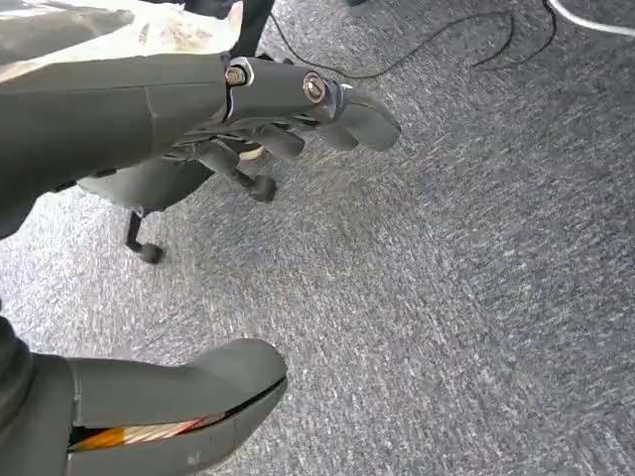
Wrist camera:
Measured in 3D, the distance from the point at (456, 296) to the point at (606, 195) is 23.9 cm.
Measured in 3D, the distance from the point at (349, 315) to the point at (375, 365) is 9.1 cm.
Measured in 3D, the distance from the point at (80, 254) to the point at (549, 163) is 112.5 cm.
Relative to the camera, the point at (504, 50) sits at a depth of 77.3 cm.
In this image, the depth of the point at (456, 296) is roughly 63.4 cm.
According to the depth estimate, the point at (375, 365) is 64.6 cm from the camera.
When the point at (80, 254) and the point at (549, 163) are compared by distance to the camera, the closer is the point at (549, 163).
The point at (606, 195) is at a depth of 60.0 cm.
